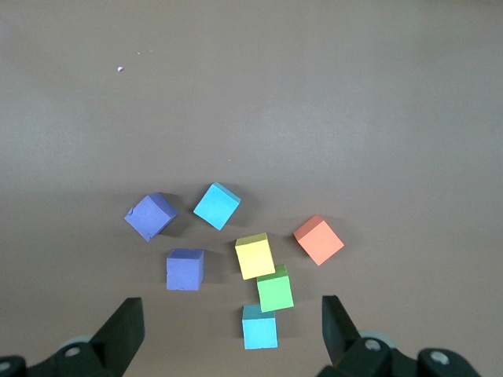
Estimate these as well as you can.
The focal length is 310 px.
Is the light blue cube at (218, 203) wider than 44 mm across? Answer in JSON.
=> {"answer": true}
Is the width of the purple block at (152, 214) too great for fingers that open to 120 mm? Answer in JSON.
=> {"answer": false}
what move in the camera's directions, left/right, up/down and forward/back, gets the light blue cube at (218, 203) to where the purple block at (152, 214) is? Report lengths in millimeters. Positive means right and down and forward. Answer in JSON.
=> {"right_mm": -114, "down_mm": 18, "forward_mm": -2}
